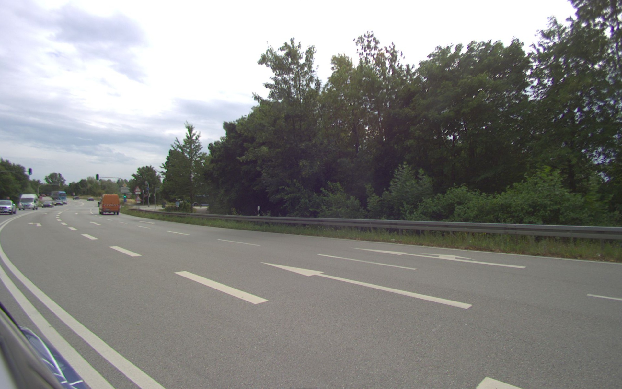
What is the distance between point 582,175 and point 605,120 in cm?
277

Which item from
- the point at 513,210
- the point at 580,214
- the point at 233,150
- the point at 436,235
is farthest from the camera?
the point at 233,150

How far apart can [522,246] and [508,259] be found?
1485 millimetres

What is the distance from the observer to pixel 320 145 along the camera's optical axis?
18806mm

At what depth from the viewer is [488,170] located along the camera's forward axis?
16795 millimetres

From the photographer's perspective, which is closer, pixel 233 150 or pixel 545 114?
pixel 545 114

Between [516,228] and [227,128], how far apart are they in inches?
1071

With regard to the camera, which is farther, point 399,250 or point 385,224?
point 385,224

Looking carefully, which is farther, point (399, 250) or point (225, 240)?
point (225, 240)

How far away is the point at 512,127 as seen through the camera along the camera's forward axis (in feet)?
58.0

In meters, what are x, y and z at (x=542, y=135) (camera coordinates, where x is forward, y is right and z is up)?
(17.16, 12.52, 2.99)

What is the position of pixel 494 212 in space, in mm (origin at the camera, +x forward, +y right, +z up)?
(11244, 6550, -655)

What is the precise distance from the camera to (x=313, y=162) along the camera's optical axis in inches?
711

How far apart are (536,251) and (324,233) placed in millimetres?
8203

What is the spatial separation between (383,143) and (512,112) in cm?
755

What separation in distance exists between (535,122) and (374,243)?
1211cm

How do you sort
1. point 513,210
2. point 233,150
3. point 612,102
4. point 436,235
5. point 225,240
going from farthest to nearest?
point 233,150, point 612,102, point 225,240, point 436,235, point 513,210

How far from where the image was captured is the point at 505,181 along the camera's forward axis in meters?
16.9

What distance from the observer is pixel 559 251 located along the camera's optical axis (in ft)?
28.0

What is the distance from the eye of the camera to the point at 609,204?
1010 cm

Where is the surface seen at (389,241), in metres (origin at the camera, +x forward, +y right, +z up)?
(12.06, 3.11, -1.74)

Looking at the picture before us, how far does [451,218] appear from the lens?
1278 centimetres

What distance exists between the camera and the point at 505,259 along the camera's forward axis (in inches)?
321
